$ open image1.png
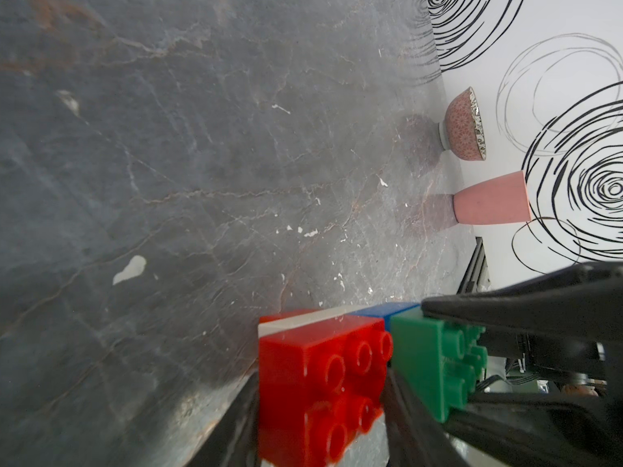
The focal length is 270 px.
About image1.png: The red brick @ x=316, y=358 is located 3 cm from the end effector's fingertips.
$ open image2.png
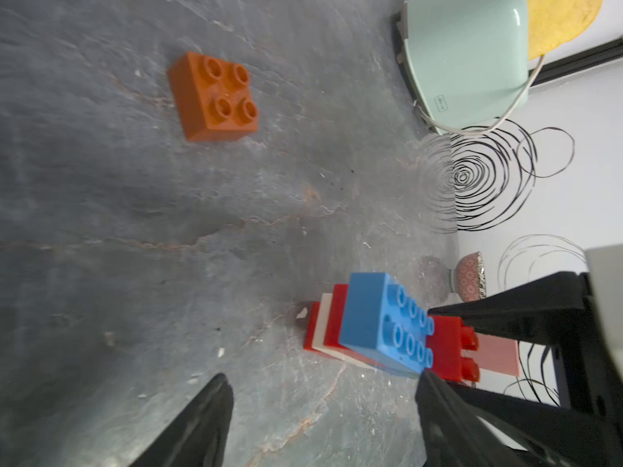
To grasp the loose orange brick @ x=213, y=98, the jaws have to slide left.
